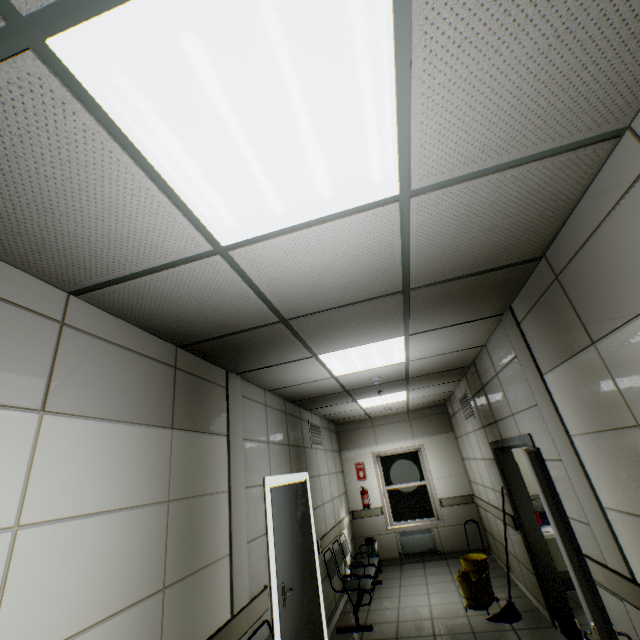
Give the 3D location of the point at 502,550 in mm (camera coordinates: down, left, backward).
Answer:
(4294, -3400, -5961)

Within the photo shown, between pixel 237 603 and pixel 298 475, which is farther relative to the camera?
pixel 298 475

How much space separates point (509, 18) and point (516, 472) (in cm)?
528

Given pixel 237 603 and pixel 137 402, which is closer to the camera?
pixel 137 402

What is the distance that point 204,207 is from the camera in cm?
147

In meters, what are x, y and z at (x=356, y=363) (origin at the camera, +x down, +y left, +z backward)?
(0.54, -0.46, -3.99)

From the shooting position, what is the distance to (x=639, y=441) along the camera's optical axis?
1.82 metres

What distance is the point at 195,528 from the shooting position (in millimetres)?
2496

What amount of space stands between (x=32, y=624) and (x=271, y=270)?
1.96m

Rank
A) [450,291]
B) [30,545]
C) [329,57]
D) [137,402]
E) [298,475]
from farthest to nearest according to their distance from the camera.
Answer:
[298,475] → [450,291] → [137,402] → [30,545] → [329,57]

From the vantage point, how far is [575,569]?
77.1 inches

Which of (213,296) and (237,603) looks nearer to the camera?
(213,296)

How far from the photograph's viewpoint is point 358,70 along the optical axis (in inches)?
41.5

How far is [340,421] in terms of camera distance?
27.8 feet

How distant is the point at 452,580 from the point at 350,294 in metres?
6.59

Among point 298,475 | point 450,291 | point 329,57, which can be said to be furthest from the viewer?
point 298,475

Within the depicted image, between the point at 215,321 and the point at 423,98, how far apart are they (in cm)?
194

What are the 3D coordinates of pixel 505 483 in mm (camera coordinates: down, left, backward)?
(2365, -2683, -4629)

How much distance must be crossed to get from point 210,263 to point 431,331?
2.40 meters

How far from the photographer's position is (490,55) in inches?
42.1

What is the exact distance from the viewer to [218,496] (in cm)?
288

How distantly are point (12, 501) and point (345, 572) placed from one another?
6.75 meters

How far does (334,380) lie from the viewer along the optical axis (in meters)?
4.58
